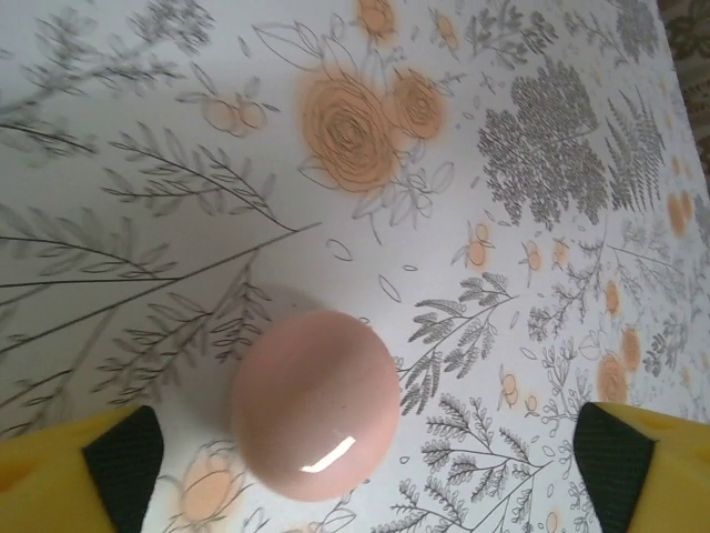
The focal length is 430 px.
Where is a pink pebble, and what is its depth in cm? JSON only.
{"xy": [316, 402], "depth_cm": 10.4}
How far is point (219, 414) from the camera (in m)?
0.112
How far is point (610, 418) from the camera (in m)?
0.081
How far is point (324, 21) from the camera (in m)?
0.154
